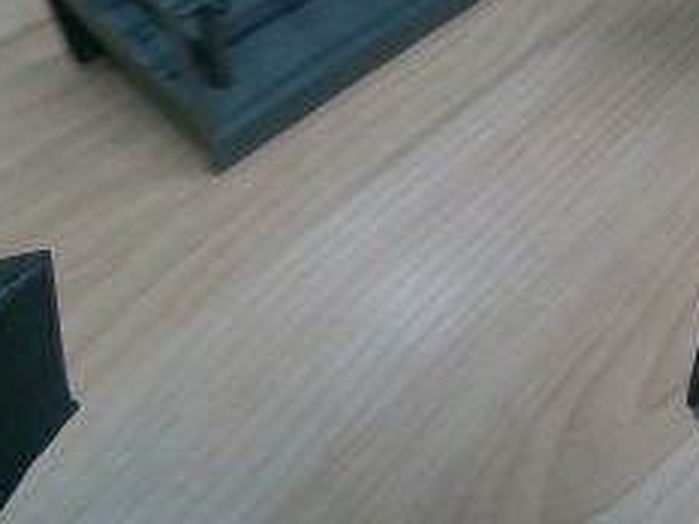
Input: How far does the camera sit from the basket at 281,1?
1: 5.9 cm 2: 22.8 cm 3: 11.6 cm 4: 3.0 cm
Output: 2
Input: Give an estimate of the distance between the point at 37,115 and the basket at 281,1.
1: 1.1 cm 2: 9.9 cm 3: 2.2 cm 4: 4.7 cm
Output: 2
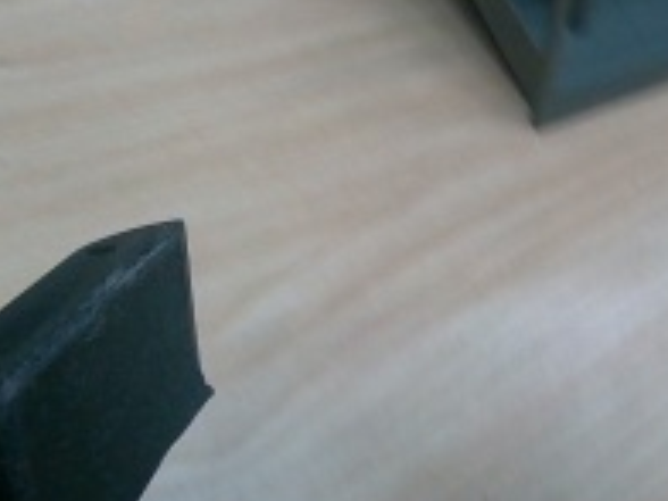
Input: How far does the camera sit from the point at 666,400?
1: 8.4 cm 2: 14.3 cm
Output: 2
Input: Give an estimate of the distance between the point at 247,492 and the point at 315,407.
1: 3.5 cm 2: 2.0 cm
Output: 2
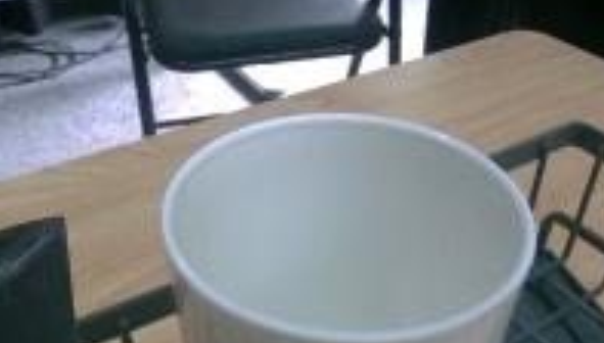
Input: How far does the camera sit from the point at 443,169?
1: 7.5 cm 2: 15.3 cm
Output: 2
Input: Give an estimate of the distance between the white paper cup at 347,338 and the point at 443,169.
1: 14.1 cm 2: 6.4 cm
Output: 2
